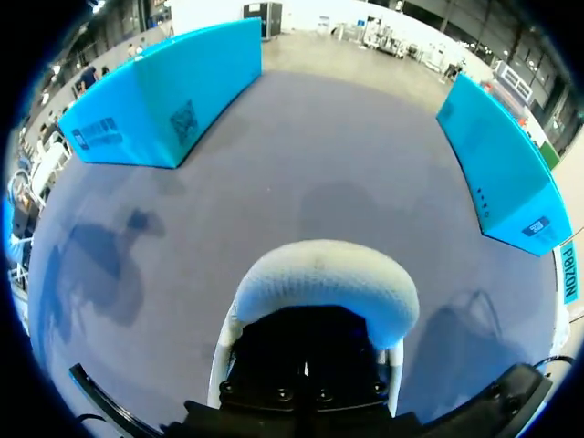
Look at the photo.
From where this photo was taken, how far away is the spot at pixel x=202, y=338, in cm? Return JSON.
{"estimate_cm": 11.6}
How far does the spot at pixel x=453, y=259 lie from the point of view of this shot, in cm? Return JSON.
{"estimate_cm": 16.5}
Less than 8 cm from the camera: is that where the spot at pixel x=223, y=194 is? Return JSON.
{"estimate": false}
